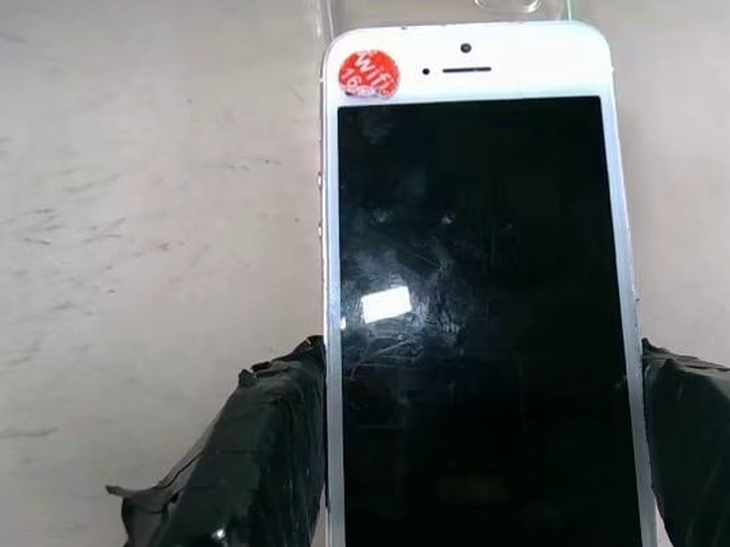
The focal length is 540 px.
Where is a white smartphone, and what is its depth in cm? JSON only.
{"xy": [491, 498], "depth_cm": 8.8}
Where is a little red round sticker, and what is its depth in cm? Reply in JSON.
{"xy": [369, 71], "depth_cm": 9.9}
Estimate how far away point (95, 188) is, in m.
0.105
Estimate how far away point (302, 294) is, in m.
0.109
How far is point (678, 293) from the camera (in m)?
0.118
